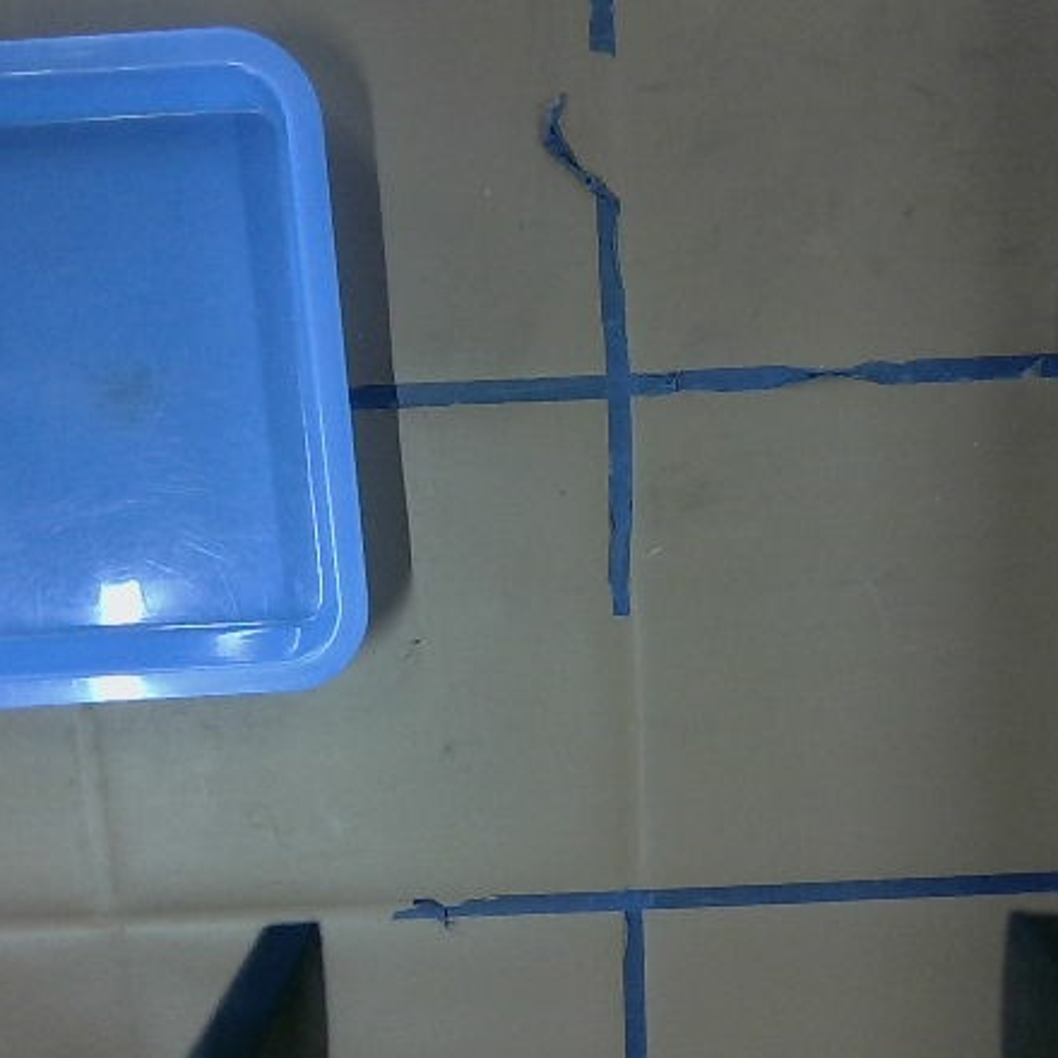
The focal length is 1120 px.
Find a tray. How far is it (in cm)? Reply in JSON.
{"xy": [68, 371], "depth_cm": 47.8}
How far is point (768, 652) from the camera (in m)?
0.503
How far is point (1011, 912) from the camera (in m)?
0.528
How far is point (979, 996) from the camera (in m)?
0.536
